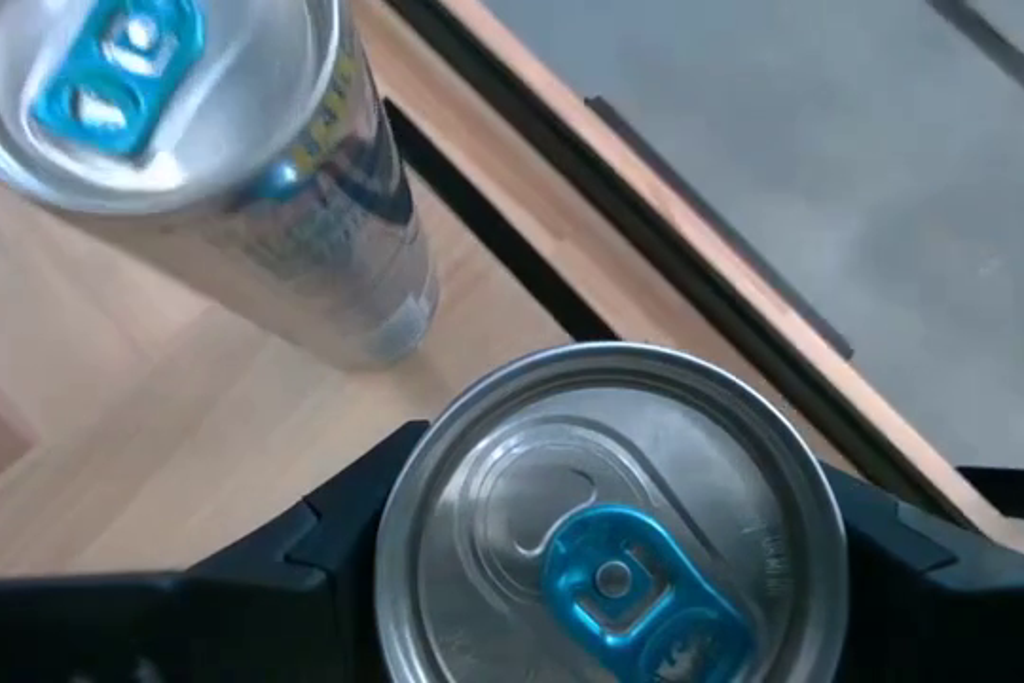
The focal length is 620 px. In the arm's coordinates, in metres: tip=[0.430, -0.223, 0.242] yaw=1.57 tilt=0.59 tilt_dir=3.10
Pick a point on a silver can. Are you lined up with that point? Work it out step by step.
Silver can: pixel (609, 522)
Spot straight below the gripper: (594, 445)
Gap right in the image ≈ -0.003 m
Gap up in the image ≈ -0.011 m
Image right, in the arm's axes = (cos(yaw), sin(yaw)) = (cos(1.57), sin(1.57)) = (0.001, 1.000)
Image up, in the arm's axes = (-sin(yaw), cos(yaw)) = (-1.000, 0.001)
Move = gap right * image right + gap up * image up = -0.003 * (0.001, 1.000) + (-0.011) * (-1.000, 0.001) = (0.011, -0.003) m
Goal = tip + move = (0.430, -0.223) + (0.011, -0.003) = (0.441, -0.226) m
Distance to move = sqrt(0.011^2 + (-0.003)^2) = 0.011 m
Lined up (within 0.02 m)? 0.011 < 0.02, so yes
